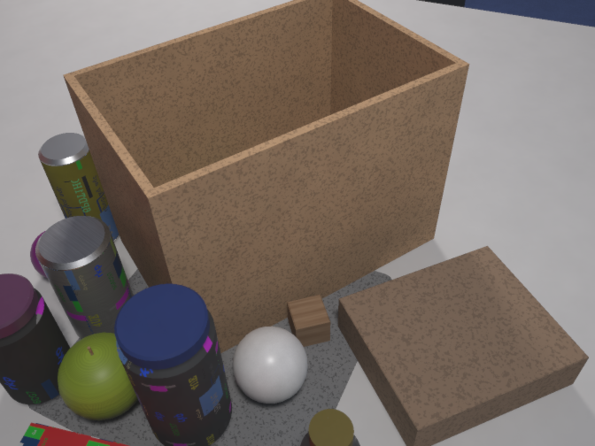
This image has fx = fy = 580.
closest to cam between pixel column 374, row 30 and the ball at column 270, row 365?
the ball at column 270, row 365
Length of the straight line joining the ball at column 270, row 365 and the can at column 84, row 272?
17.9 cm
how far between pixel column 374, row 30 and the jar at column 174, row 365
38.3 cm
